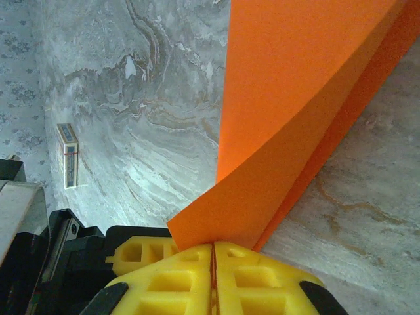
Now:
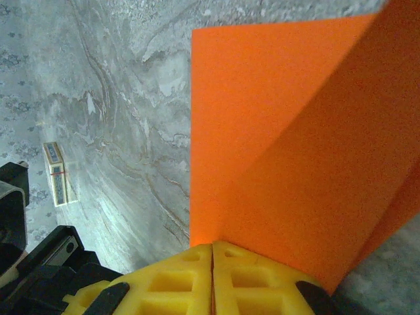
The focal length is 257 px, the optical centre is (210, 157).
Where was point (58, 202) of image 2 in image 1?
[68, 184]
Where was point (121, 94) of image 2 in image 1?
[178, 45]
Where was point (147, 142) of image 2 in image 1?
[209, 84]
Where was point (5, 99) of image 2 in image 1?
[12, 85]
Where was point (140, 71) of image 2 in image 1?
[209, 14]
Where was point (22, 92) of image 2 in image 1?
[29, 79]
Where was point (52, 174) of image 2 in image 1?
[65, 153]
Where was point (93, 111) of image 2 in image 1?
[133, 74]
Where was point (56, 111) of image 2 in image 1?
[76, 90]
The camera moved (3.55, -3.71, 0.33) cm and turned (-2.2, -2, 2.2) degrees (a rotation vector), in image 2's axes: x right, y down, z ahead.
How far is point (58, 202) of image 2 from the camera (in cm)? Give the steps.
In image 1: (68, 184)
Lens distortion: small
Without the rotation = (68, 184) rotated by (2.2, 2, -2.2) degrees = (81, 179)
Shift in x = 81 - 58 = 23 px
Pixels from centre = 81 - 210 = -129 px
Depth = (focal length * move right - pixels from centre * move ahead) / shift = (257 * 3.55 - (-129) * 0.33) / 23 = (912.35 - (-42.57)) / 23 = 954.92 / 23 = 41.5 cm
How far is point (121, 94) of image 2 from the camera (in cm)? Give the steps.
In image 1: (178, 45)
Lens distortion: small
Without the rotation = (178, 45) rotated by (2.2, 2, -2.2) degrees = (182, 35)
Shift in x = 182 - 121 = 61 px
Pixels from centre = 182 - 210 = -28 px
Depth = (focal length * move right - pixels from centre * move ahead) / shift = (257 * 3.55 - (-28) * 0.33) / 61 = (912.35 - (-9.24)) / 61 = 921.59 / 61 = 15.1 cm
